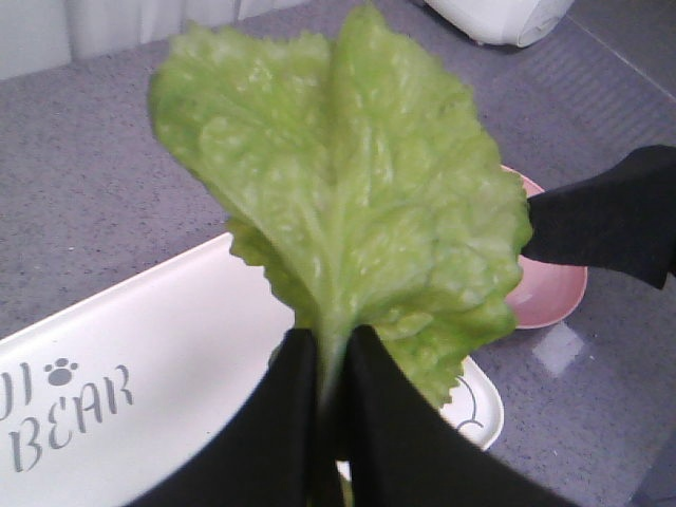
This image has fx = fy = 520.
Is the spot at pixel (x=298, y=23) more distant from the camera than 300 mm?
yes
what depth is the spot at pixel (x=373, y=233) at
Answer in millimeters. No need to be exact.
113
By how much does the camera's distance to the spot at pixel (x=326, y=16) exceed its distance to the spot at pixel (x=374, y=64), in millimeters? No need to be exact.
578
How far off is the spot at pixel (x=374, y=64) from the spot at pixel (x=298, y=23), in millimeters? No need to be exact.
594
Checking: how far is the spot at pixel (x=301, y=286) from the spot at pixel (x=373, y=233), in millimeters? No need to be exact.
19
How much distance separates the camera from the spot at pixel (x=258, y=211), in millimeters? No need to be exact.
112
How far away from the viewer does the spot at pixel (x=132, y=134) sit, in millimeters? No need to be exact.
507
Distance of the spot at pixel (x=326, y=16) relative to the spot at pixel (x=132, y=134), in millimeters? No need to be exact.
332
